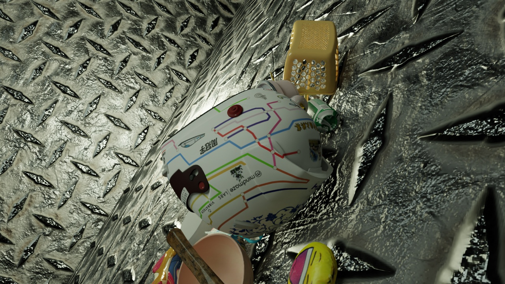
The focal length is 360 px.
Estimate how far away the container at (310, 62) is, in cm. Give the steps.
Edges: (310, 20), (310, 95)
Physical size ≈ 17.8 cm
Size in pixels = 95 − 20 = 75 px
Depth = focal length × physical size ÷ size in pixels = 360 × 17.8 ÷ 75 = 85.4 cm
